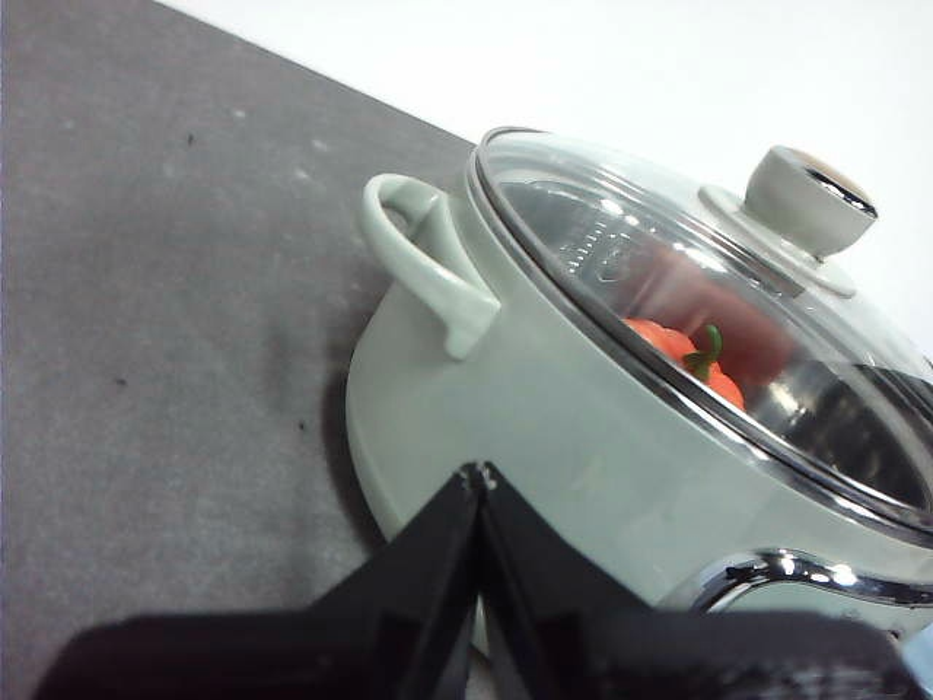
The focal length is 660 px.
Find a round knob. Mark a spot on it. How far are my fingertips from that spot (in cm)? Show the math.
Where the fingertips would meet: pixel (477, 484), depth ≈ 13.3 cm
Round knob: pixel (805, 200), depth ≈ 23.1 cm
Forward = object depth - fingertip depth = 23.1 - 13.3 = 9.8 cm
Right of the fingertips ≈ 11.4 cm
Down from the fingertips ≈ -7.9 cm
Distance = sqrt(forward^2 + right^2 + down^2) = sqrt(9.8^2 + 11.4^2 + (-7.9)^2) = 17.0 cm
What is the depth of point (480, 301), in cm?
20.0
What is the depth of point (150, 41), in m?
0.535
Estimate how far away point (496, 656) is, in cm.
10.4
